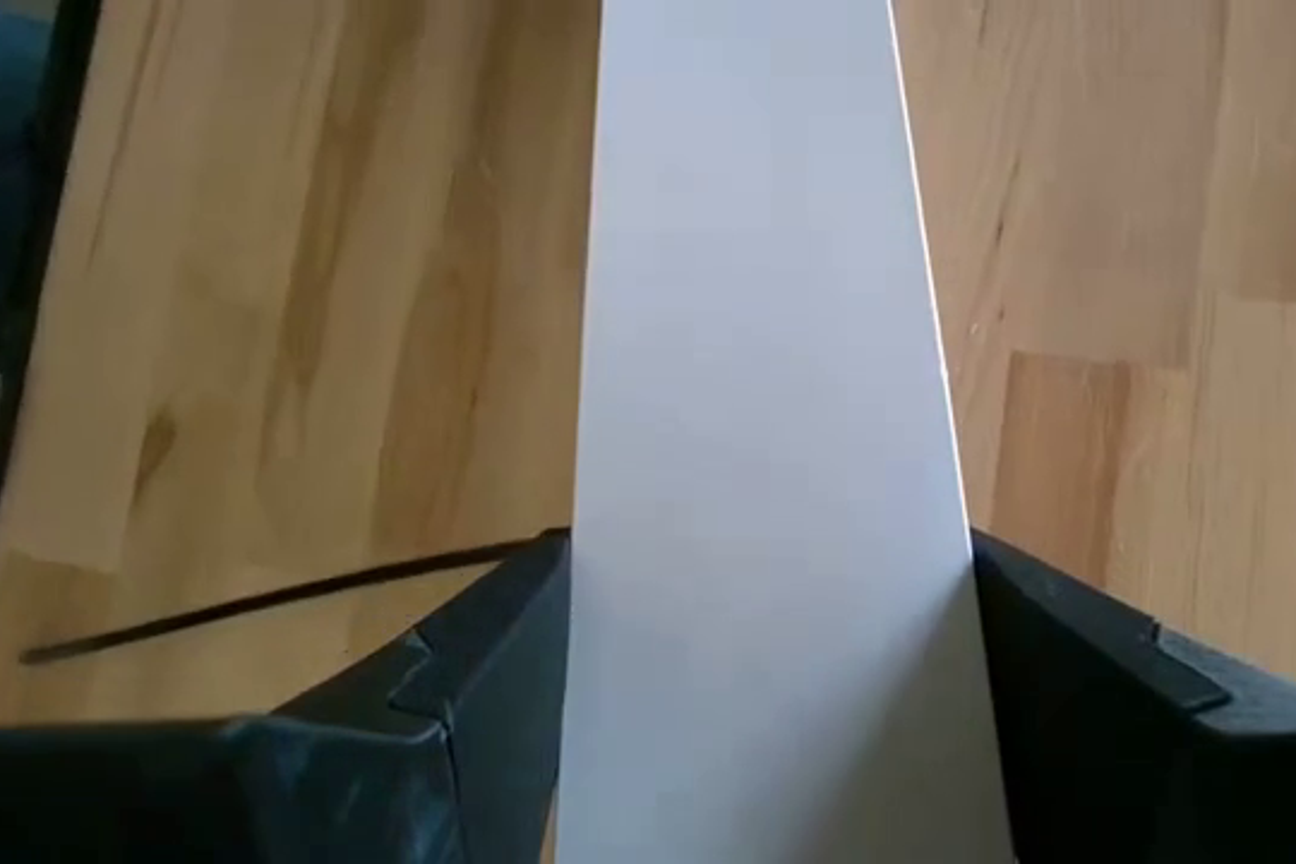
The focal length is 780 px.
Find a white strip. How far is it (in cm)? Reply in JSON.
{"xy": [781, 704], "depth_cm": 8.4}
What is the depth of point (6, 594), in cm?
25.9
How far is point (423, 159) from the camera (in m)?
0.243
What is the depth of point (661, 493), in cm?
9.4
